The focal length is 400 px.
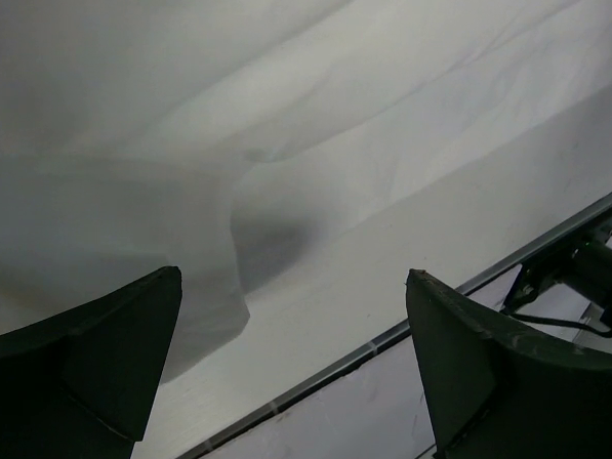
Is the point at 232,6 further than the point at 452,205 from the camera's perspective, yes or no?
No

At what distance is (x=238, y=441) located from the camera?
11.37 inches

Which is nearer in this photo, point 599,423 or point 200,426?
point 599,423

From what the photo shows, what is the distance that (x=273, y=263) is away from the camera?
0.212 m

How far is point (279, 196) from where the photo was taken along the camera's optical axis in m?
0.188

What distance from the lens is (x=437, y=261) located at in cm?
31.7

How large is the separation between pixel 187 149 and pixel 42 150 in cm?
4.6

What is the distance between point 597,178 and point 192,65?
1.449 feet

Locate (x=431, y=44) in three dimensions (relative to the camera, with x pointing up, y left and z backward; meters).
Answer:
(0.086, -0.058, -0.187)

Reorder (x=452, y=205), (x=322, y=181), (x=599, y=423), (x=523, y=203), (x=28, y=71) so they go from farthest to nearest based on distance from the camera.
(x=523, y=203) > (x=452, y=205) > (x=322, y=181) > (x=28, y=71) > (x=599, y=423)

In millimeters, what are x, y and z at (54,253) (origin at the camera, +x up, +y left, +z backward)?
(-9, 91, -145)

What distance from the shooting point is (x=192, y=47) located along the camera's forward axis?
0.131 m

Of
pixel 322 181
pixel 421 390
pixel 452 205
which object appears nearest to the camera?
pixel 322 181

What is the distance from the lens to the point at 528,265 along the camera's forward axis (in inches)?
16.69

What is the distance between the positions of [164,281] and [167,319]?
0.045 ft

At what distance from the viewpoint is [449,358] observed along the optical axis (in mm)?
103

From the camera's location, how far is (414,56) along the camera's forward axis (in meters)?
0.186

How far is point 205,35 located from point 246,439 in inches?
10.72

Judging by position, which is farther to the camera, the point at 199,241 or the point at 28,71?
the point at 199,241

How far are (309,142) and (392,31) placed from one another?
59mm

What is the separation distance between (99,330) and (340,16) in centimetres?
13.6

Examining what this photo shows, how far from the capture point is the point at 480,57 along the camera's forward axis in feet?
0.693

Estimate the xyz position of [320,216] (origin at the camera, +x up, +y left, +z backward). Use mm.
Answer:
(7, -8, -211)
